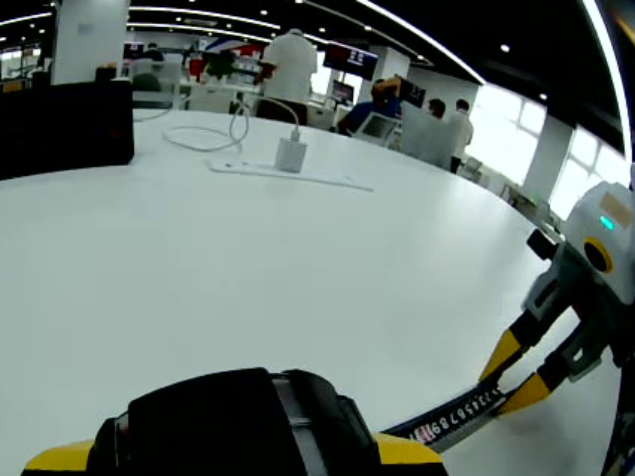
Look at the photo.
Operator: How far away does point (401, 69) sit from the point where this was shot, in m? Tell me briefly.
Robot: 5.75 meters.
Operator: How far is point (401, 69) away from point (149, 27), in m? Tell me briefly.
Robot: Approximately 5.06 meters.
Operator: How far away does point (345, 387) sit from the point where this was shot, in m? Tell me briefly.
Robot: Approximately 0.18 meters.
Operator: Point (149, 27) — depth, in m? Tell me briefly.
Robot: Depth: 4.73 meters.
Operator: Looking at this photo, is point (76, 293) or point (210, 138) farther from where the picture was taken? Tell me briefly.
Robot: Point (210, 138), I'd say.
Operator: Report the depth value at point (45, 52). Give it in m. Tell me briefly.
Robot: Roughly 3.09 meters from the viewpoint.
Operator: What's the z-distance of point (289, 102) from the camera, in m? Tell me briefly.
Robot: Approximately 2.79 meters.
